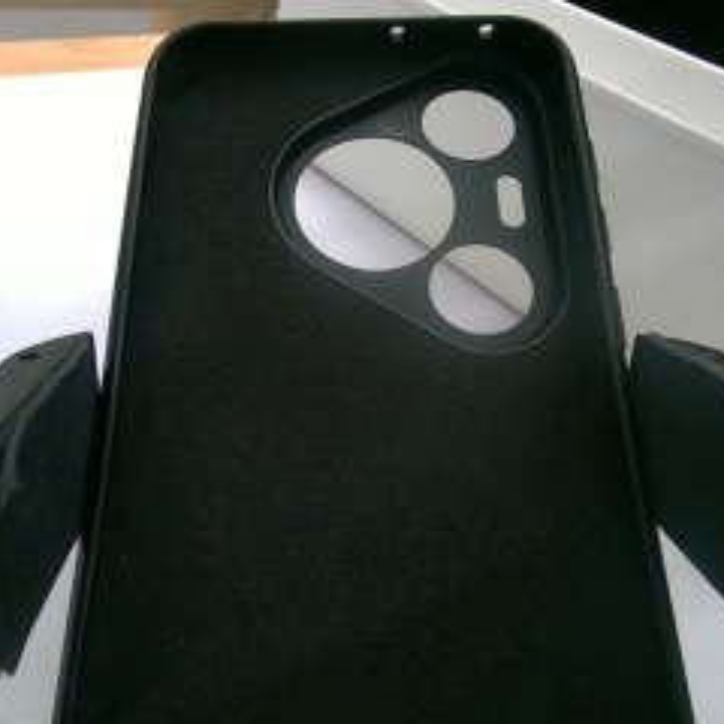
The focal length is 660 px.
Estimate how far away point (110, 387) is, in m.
0.093
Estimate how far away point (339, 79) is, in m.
0.117
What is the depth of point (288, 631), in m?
0.079
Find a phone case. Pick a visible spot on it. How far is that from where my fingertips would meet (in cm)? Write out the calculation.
Where the fingertips would meet: at (351, 373), depth ≈ 11.2 cm
Phone case: at (375, 559), depth ≈ 8.3 cm
Ahead = object depth - fingertip depth = 8.3 - 11.2 = -2.9 cm
Right of the fingertips ≈ 0.1 cm
Down from the fingertips ≈ 2.3 cm
Straight-line distance = √(ahead² + right² + down²) = √((-2.9)² + 0.1² + 2.3²) = 3.7 cm
